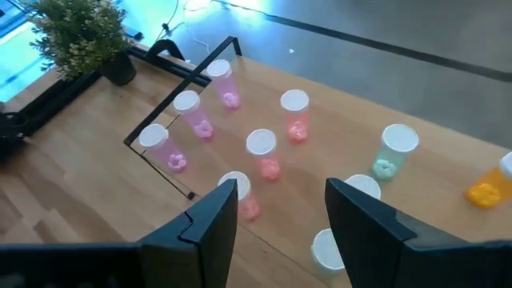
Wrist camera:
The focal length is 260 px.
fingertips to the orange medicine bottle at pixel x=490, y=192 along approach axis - 9 cm
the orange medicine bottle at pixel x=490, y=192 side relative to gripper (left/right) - Right
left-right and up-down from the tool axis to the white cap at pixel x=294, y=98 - 2 cm right and 1 cm up
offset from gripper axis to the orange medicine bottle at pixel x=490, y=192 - 18 cm right and 6 cm down
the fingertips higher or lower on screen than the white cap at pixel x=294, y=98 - Lower
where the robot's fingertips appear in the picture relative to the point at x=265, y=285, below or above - Above
